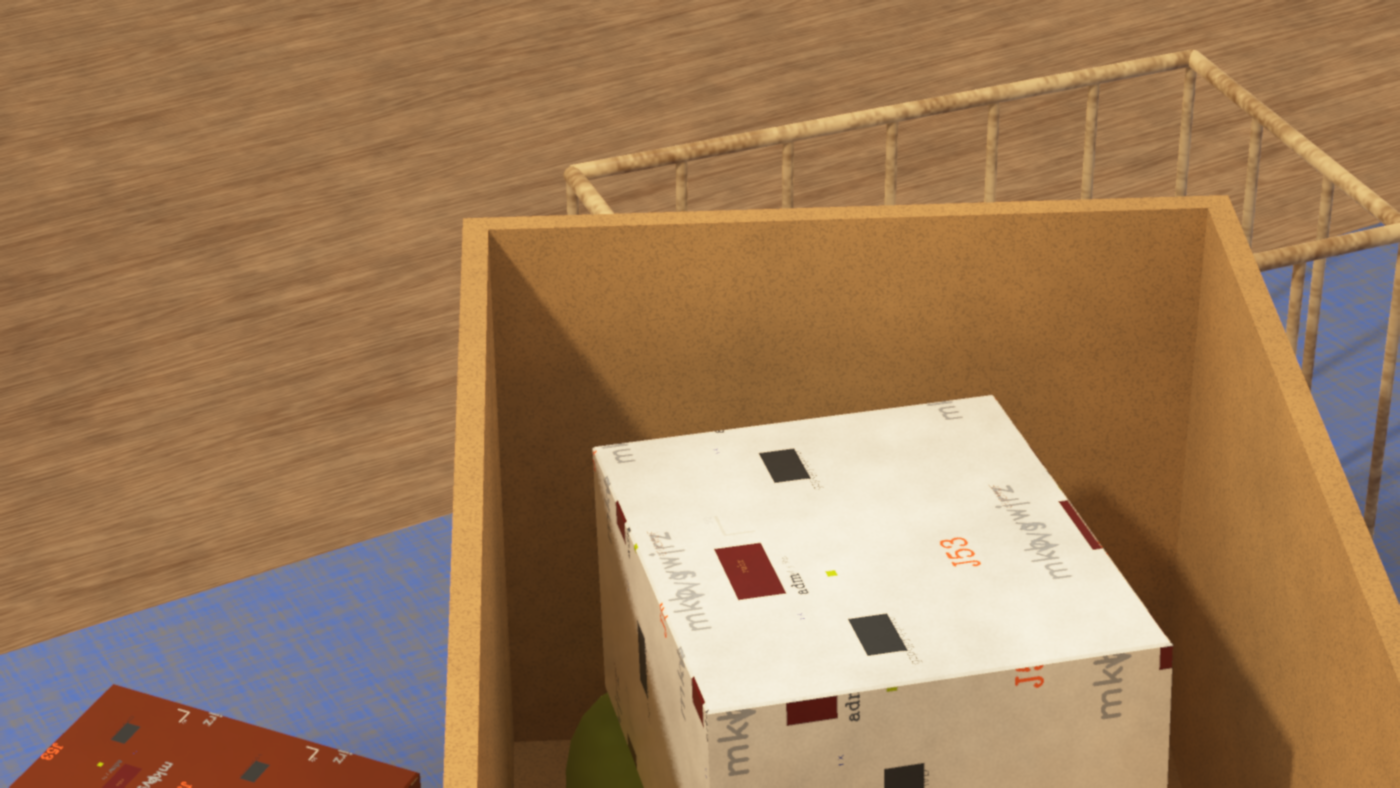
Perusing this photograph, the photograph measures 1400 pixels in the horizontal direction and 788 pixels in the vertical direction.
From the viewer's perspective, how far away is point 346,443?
2861 millimetres

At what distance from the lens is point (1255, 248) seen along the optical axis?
124.68 inches

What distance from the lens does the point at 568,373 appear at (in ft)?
3.456

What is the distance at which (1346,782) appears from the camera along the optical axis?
34.12 inches

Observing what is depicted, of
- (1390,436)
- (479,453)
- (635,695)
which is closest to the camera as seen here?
(479,453)

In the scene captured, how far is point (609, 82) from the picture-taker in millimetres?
3513

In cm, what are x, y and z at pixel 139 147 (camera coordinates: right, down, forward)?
(-62.1, -27.3, 338.2)

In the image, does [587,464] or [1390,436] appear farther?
[1390,436]

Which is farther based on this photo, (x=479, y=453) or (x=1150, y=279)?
(x=1150, y=279)

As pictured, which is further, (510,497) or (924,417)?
(510,497)

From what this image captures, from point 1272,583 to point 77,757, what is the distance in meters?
0.397

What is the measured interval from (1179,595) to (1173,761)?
0.066 metres

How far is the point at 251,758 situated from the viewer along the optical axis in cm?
101.7

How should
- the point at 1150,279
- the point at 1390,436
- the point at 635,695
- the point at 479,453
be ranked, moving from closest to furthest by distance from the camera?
the point at 479,453 → the point at 635,695 → the point at 1150,279 → the point at 1390,436

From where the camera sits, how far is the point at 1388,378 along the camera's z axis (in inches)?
46.79

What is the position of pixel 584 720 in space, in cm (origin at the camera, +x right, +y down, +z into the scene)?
(-4.0, 11.2, 104.8)

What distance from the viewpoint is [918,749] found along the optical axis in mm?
875

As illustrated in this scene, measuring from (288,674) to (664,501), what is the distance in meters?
0.268

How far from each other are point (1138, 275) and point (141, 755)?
37.4 centimetres

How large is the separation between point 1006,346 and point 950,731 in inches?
8.53

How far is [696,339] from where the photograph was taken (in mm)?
1049

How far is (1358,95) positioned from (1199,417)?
2504mm

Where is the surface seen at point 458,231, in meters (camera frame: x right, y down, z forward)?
(-0.254, -0.171, 3.212)
